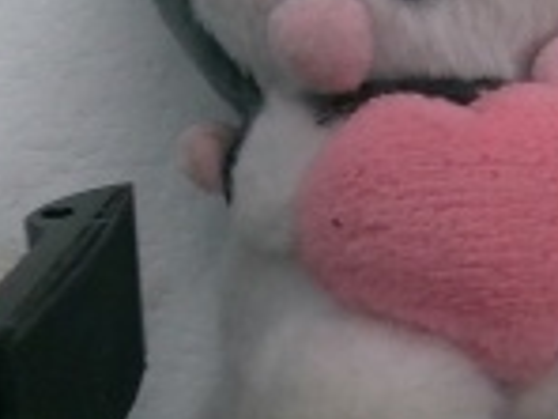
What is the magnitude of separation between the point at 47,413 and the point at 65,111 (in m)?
0.062

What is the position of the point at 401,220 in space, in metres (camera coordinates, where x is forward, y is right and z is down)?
(0.065, 0.010, 0.001)

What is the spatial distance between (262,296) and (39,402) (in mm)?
21

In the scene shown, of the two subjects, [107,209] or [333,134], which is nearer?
[333,134]

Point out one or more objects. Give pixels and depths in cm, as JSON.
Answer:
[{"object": "plush toy", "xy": [435, 183], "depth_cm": 6.6}]

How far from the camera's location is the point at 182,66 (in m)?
0.125

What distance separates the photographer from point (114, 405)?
92 mm

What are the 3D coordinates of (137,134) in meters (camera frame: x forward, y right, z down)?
(0.124, -0.021, -0.011)

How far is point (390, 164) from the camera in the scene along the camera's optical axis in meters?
0.067

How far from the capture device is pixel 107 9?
0.127 m

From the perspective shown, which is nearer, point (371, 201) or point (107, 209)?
point (371, 201)

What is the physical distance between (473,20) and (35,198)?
73 millimetres

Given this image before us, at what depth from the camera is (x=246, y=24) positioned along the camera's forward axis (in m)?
0.081

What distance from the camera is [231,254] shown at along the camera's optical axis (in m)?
0.084

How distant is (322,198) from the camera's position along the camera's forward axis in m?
0.069

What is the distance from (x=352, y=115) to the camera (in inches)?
2.88

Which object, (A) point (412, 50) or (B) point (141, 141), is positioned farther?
(B) point (141, 141)

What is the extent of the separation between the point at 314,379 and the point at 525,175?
2.4cm
